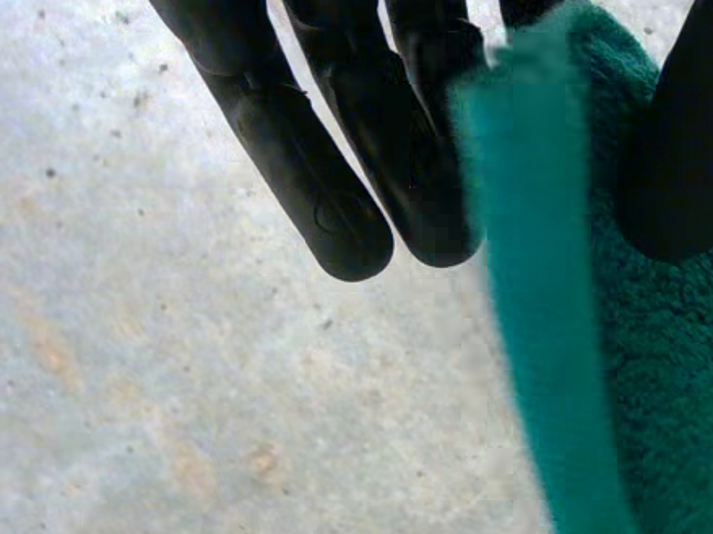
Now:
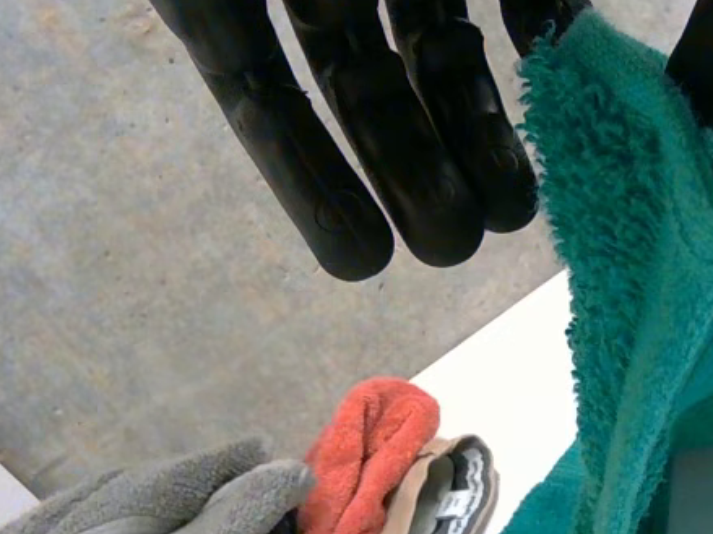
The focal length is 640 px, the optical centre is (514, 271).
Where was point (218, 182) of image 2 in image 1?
out of view
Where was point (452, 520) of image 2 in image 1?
out of view
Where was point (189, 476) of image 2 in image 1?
out of view
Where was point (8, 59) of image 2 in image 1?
[143, 507]
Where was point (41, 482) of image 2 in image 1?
out of view
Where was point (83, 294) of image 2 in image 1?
out of view
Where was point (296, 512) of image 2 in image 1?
out of view
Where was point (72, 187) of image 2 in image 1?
out of view
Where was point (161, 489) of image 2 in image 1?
out of view
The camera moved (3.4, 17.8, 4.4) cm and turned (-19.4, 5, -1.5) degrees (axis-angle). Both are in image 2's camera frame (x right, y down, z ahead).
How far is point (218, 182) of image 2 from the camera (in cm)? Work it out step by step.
Same point in image 1: out of view, so can't triangulate
Estimated depth ~ 57.4 cm
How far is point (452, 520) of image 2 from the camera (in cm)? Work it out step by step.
Same point in image 1: out of view, so can't triangulate
Estimated depth ~ 39.2 cm
